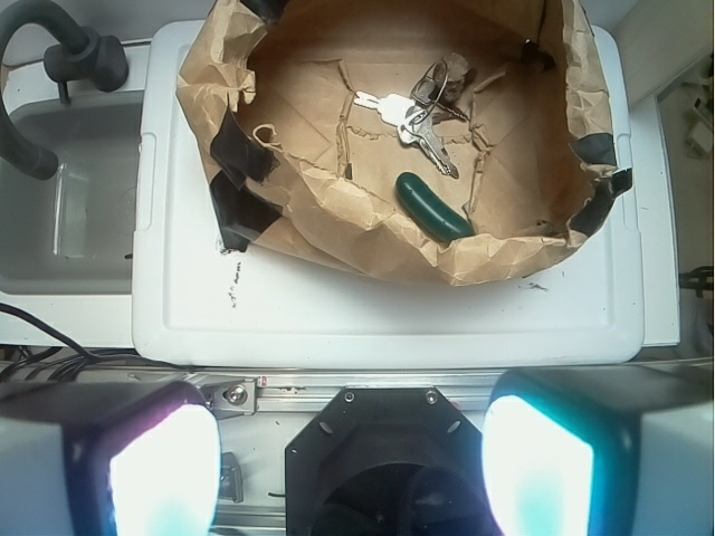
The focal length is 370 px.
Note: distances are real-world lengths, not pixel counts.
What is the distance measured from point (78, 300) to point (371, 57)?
324mm

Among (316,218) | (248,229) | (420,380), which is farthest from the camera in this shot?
(420,380)

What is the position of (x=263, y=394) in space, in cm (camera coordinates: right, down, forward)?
(-6.1, 9.6, 29.0)

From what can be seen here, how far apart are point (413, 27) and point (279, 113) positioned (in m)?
0.134

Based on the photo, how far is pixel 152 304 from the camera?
296 mm

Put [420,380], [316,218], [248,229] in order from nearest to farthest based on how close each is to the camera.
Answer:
[316,218]
[248,229]
[420,380]

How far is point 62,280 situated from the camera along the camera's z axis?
0.993ft

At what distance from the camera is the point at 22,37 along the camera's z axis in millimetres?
304

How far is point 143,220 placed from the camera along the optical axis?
0.303 m

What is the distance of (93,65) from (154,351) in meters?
0.249

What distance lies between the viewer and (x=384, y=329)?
292mm

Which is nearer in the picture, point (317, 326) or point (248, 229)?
point (248, 229)

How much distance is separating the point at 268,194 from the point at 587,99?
0.619 feet

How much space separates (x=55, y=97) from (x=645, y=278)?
0.550 m

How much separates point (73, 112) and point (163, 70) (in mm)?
94

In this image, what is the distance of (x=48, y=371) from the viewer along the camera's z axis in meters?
0.298

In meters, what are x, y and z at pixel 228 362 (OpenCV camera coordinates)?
(-0.088, 0.071, 0.291)

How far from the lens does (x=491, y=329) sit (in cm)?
29.0

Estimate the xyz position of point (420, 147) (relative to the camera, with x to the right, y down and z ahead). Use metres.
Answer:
(0.067, -0.104, 0.302)

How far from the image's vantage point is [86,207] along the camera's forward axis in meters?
0.308

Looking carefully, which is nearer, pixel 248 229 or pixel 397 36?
pixel 248 229

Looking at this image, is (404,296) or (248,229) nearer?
(248,229)

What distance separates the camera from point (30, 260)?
305 millimetres
